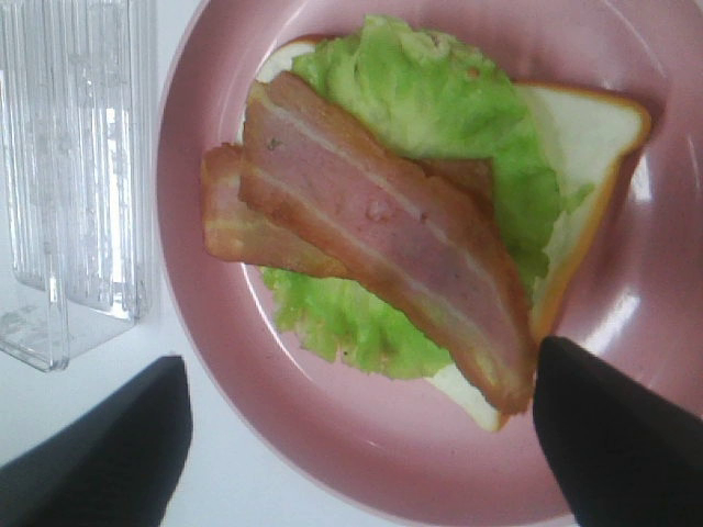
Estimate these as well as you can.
(1) please estimate depth for the spot at (x=629, y=416)
Tell me briefly.
Solution: The depth at the spot at (x=629, y=416) is 0.086 metres.
(2) Calculate the distance from the spot at (x=255, y=474) to the spot at (x=155, y=435). Use a full sentence.
Solution: The spot at (x=255, y=474) and the spot at (x=155, y=435) are 0.184 metres apart.
(3) Report the depth value at the spot at (x=382, y=277). Use a full sentence.
Solution: The camera sees the spot at (x=382, y=277) at a depth of 0.174 metres.
